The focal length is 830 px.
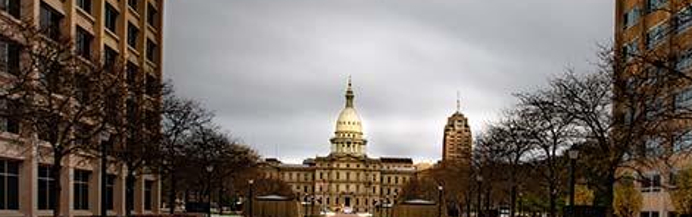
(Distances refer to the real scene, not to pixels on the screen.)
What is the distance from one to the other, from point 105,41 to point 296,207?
2490 cm

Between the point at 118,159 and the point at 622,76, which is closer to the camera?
the point at 622,76

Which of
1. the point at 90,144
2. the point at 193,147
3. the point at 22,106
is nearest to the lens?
the point at 22,106

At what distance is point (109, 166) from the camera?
63127 mm

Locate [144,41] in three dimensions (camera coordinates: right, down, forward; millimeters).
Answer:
(-17018, -5674, 72202)

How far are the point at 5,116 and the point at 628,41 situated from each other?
5045 centimetres

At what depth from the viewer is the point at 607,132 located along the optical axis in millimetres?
37710

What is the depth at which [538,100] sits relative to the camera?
38.0 meters

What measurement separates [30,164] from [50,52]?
15.9m

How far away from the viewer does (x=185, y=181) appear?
78630 millimetres

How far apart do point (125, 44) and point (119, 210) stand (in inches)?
516

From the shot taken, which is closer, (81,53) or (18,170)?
(18,170)

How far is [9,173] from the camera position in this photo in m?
46.1

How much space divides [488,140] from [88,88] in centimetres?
3204

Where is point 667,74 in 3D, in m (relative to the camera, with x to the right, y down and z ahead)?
(10.74, -1.16, 26.93)

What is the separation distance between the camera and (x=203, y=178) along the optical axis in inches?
2790

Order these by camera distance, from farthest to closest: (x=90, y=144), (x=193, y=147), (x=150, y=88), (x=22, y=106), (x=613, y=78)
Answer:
1. (x=193, y=147)
2. (x=150, y=88)
3. (x=90, y=144)
4. (x=613, y=78)
5. (x=22, y=106)

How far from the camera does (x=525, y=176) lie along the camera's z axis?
60140 millimetres

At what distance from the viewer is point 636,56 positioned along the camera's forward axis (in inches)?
1101

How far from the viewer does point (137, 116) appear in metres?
45.9

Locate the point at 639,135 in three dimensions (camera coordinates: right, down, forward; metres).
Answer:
(11.50, 1.06, 31.65)

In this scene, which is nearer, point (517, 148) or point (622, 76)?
point (622, 76)

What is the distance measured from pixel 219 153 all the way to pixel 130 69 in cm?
937
